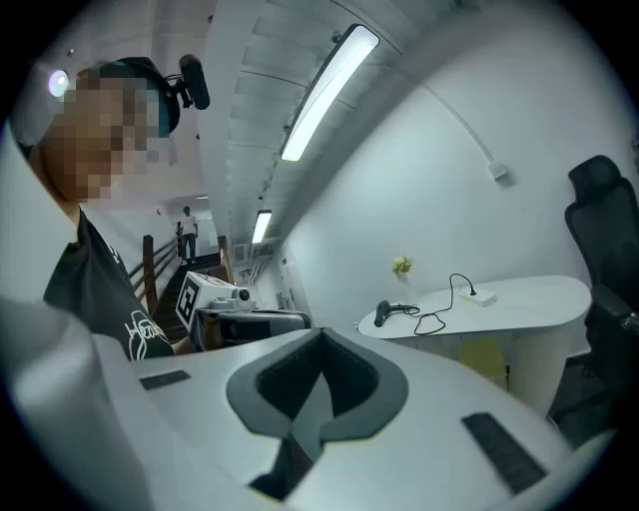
Which of the surface at (x=222, y=214) and the surface at (x=332, y=119) is at the front, depth-wise?
The surface at (x=332, y=119)
From the surface at (x=443, y=212), how far is the surface at (x=341, y=300)? [centimetres]
161 centimetres
Which is the far one, the surface at (x=432, y=329) or the surface at (x=252, y=154)?
The surface at (x=252, y=154)
What is the depth value of the surface at (x=341, y=300)? [centimetres]
204 centimetres
Can you tell how far the surface at (x=443, y=212) is from the camera? [centimetres]
87 centimetres
distance from camera to the surface at (x=265, y=279)? [centimetres]
452 centimetres
From the surface at (x=265, y=279), how far is the surface at (x=332, y=119)? [centimetres]
434 centimetres
The surface at (x=222, y=214) and the surface at (x=432, y=329): distance? [centimetres]
265 centimetres
